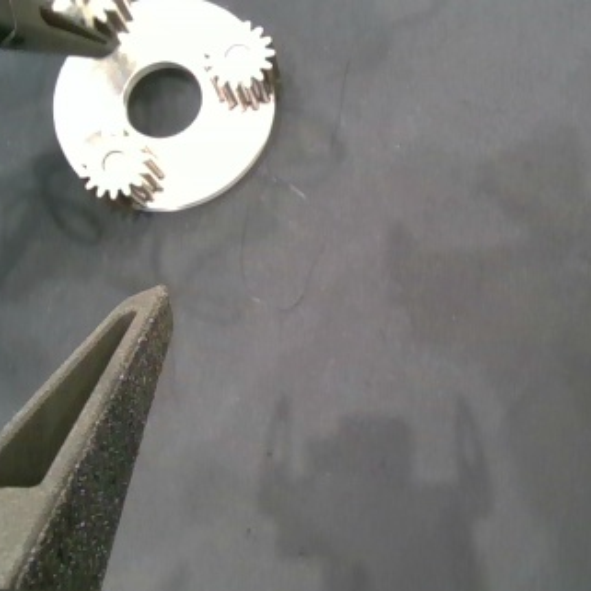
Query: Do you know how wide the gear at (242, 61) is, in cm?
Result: Around 4.2 cm
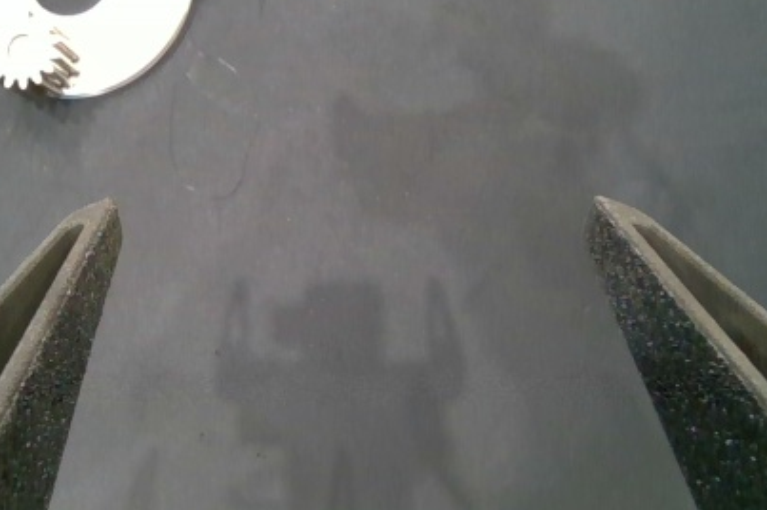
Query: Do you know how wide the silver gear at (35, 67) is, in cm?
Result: Around 3.8 cm
